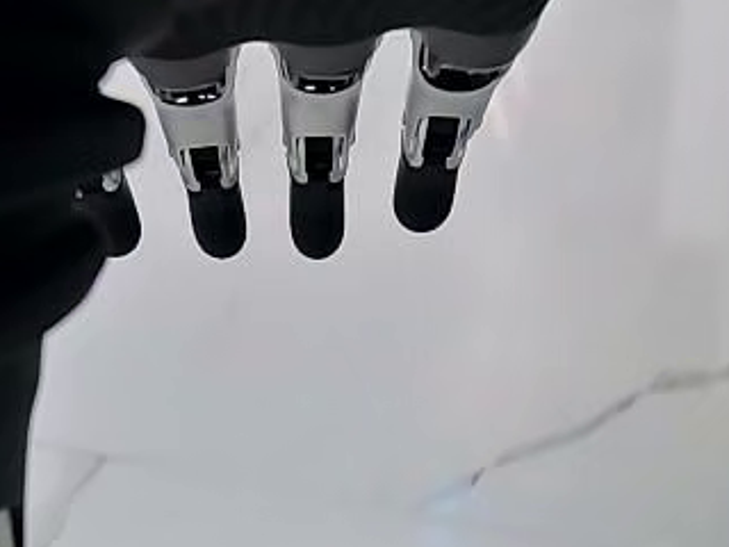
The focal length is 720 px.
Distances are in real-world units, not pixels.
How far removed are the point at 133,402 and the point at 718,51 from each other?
2.165 feet

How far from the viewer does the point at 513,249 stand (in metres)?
0.69

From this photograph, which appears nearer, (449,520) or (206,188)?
(206,188)

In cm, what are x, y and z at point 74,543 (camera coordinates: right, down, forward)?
(-32.4, 30.2, 75.7)

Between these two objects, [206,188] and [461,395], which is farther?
[461,395]

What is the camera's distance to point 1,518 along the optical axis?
0.06 m

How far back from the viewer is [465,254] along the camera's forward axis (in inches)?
27.72

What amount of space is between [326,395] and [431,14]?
2.118 feet

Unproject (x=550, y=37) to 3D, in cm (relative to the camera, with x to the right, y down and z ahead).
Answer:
(17.2, -22.1, 72.0)

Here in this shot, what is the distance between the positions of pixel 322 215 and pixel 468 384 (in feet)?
1.74

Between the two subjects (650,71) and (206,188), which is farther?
(650,71)

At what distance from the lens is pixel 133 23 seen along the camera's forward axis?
0.06 metres

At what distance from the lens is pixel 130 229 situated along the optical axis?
16.7cm

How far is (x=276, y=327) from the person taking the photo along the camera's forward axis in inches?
29.20

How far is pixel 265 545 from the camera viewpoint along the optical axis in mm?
703

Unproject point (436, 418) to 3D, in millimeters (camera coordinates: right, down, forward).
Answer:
(67, 139, 684)

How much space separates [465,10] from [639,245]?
617 mm

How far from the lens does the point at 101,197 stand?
4.98 inches

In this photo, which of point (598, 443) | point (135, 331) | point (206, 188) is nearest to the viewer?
point (206, 188)

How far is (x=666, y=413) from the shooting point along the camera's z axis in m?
0.63

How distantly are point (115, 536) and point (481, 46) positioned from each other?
765 mm

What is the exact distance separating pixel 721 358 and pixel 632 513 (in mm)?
149

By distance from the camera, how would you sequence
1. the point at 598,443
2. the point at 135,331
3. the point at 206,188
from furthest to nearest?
the point at 135,331
the point at 598,443
the point at 206,188
